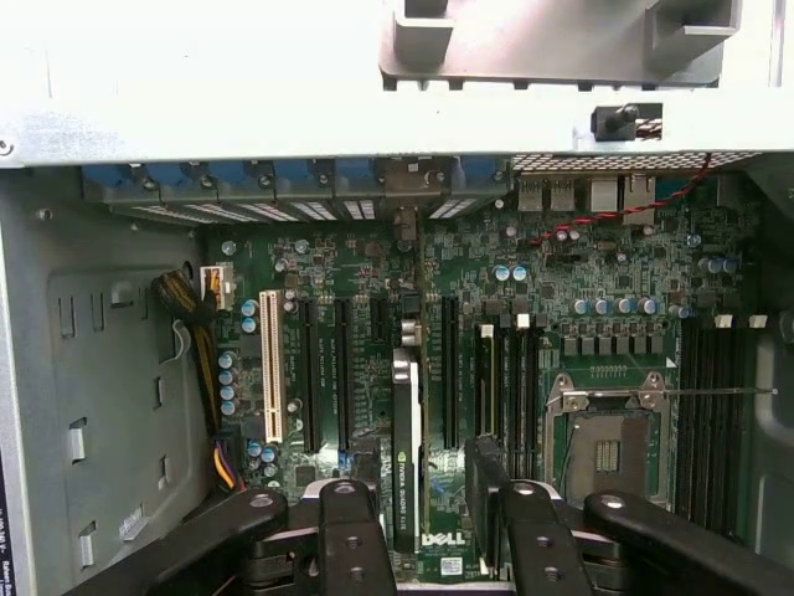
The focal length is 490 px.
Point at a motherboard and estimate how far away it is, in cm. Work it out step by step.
Pixel: (381, 344)
Opposite edges: (223, 422), (685, 350)
Apparent size = sqrt((685 - 223)^2 + (422 - 350)^2) = 468 px
Physical size: about 27.9 cm
Depth = focal length * physical size / apparent size = 490 * 27.9 / 468 = 29.2 cm
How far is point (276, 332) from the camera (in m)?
0.270
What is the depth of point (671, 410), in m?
0.294
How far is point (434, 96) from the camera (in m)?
0.129
